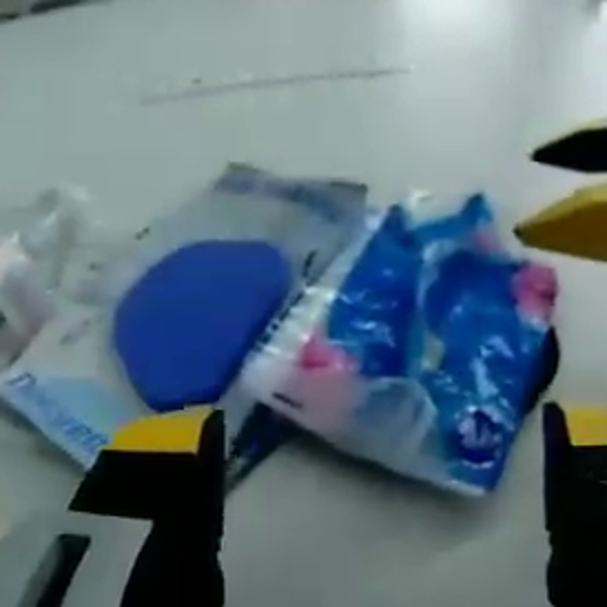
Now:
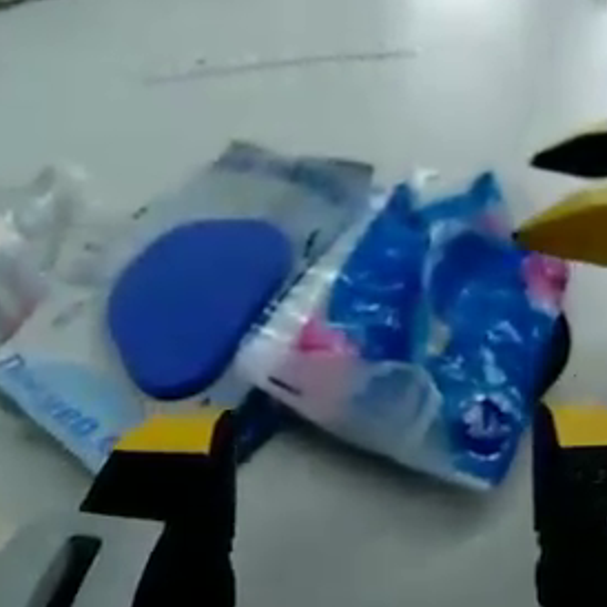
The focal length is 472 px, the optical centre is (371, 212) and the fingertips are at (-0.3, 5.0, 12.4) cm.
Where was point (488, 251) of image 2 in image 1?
[480, 268]
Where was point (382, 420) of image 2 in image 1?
[380, 431]
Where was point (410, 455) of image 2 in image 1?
[407, 464]
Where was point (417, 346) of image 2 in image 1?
[412, 362]
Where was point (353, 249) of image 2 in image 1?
[350, 269]
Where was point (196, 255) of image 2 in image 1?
[198, 275]
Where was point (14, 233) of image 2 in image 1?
[20, 254]
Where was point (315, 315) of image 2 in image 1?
[316, 333]
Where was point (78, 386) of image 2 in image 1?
[88, 402]
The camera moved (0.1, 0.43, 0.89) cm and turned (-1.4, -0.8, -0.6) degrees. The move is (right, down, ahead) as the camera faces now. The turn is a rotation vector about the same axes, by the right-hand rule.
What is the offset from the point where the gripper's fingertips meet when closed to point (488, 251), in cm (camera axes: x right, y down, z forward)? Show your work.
Same point in image 1: (480, 268)
Lens distortion: small
With the camera's turn undone = (480, 268) rotated by (1.4, 0.8, 0.6) degrees = (486, 258)
Parallax in y = 258 - 251 = 7 px, too small to triangulate
Estimated depth ≈ 21.4 cm
Right of the camera = (x - centre x) * depth / focal length = (488 - 371) * 21.4 / 472 = 5.3 cm
Down from the camera = (y - centre y) * depth / focal length = (251 - 212) * 21.4 / 472 = 1.8 cm
Offset = (right, down, depth) - fingertips = (5.3, 1.8, 21.4) - (-0.3, 5.0, 12.4) = (5.6, -3.2, 9.0) cm
Between the fingers? no
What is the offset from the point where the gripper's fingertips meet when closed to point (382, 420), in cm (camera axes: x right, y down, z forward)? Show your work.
Same point in image 1: (380, 431)
Lens distortion: too large to triangulate
Estimated depth ≈ 13.8 cm
Right of the camera ≈ 0.3 cm
Down from the camera ≈ 6.5 cm
Offset = (right, down, depth) - fingertips = (0.3, 6.5, 13.8) - (-0.3, 5.0, 12.4) = (0.6, 1.5, 1.4) cm
Between the fingers? maybe
